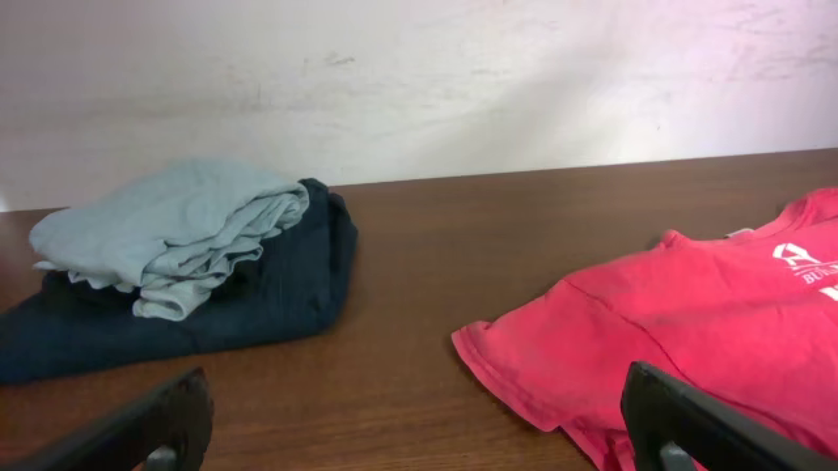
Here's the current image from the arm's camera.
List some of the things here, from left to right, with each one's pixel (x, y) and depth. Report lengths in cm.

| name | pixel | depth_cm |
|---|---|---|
| light gray cloth | [174, 234] | 33.3 |
| dark blue folded cloth | [297, 288] | 34.5 |
| red t-shirt | [749, 319] | 29.9 |

